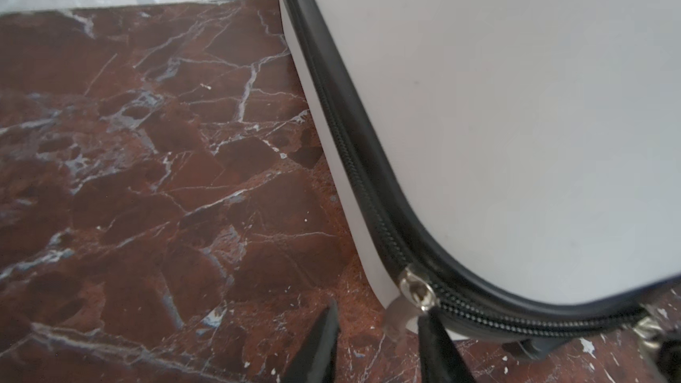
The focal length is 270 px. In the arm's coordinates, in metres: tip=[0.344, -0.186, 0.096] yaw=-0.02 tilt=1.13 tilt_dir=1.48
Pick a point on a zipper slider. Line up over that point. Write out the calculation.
Zipper slider: pixel (414, 290)
Spot straight below the gripper: (354, 353)
Gap right in the image ~ 0.009 m
Gap up in the image ~ 0.005 m
Image right, in the arm's axes = (cos(yaw), sin(yaw)) = (cos(-0.02), sin(-0.02)) = (1.000, -0.020)
Image up, in the arm's axes = (-sin(yaw), cos(yaw)) = (0.020, 1.000)
Move = gap right * image right + gap up * image up = 0.009 * (1.000, -0.020) + 0.005 * (0.020, 1.000) = (0.009, 0.005) m
Target = tip + move = (0.344, -0.186) + (0.009, 0.005) = (0.353, -0.181) m
Length of the move = sqrt(0.009**2 + 0.005**2) = 0.010 m
Lined up to begin with (within 0.02 m)? 0.010 < 0.02, so yes
